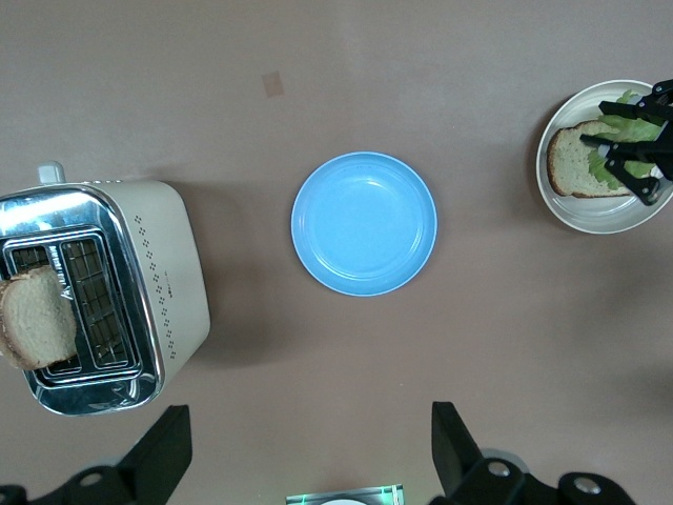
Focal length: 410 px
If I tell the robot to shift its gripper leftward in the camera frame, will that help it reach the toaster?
yes

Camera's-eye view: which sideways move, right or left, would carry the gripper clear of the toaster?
right

